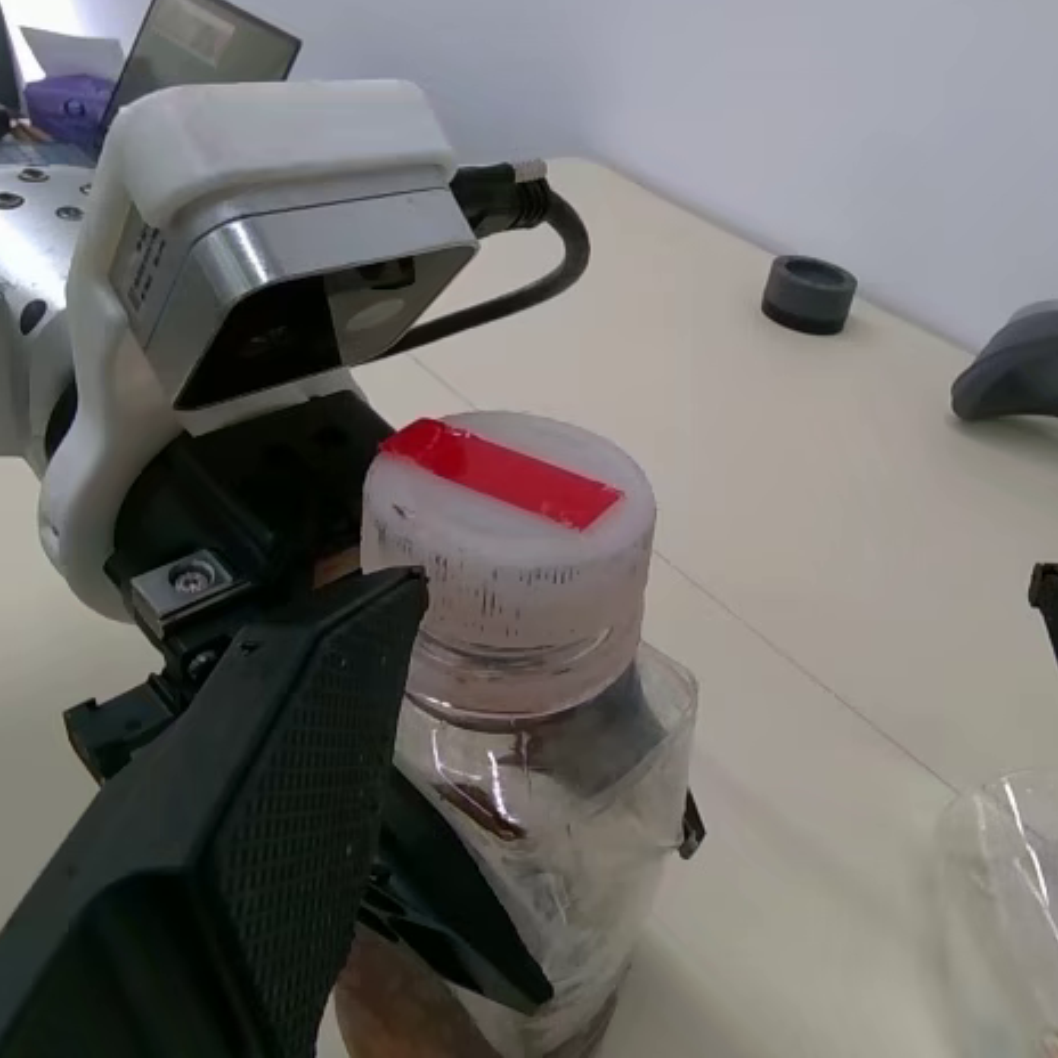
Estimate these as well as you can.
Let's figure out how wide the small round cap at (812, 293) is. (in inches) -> My estimate is 2.4 inches.
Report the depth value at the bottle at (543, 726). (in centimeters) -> Its depth is about 12.5 centimeters.
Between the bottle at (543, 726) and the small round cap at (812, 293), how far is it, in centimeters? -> They're about 56.8 centimeters apart.
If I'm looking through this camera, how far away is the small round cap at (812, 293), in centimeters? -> 64.5 centimeters from the camera.
